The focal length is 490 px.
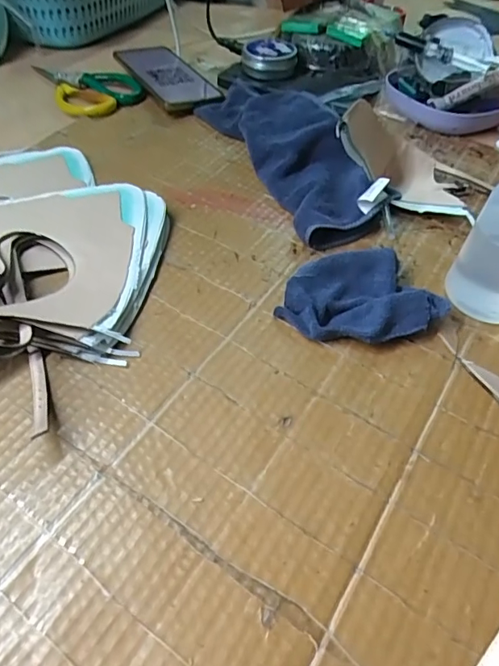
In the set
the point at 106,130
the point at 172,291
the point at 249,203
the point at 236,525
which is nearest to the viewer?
the point at 236,525

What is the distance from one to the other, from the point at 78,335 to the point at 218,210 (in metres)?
0.193

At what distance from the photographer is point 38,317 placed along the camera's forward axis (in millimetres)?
322

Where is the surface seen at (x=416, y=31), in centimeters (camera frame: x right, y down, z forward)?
(25.4, -45.9, 75.6)

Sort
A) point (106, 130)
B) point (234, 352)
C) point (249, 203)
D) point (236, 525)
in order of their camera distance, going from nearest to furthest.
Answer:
point (236, 525) → point (234, 352) → point (249, 203) → point (106, 130)

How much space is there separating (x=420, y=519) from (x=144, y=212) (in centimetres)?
31.7

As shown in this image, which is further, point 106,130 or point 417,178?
point 106,130

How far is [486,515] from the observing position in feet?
0.899

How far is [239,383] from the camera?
1.084ft

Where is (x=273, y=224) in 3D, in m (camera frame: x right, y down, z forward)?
(0.022, -0.098, 0.444)

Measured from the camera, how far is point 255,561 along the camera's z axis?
0.256 m

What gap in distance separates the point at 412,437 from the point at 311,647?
13.6 cm

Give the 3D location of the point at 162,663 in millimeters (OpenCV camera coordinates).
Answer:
(-41, 154, 224)

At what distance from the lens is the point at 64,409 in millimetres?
314

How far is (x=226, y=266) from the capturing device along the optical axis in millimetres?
403

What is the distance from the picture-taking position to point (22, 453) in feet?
0.955

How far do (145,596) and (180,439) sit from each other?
0.293 feet

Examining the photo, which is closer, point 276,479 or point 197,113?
point 276,479

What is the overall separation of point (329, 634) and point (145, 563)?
9.8 centimetres

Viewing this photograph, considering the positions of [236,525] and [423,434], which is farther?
[423,434]

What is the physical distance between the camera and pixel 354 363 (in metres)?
0.345

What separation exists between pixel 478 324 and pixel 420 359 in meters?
0.060

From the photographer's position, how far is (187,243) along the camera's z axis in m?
0.425
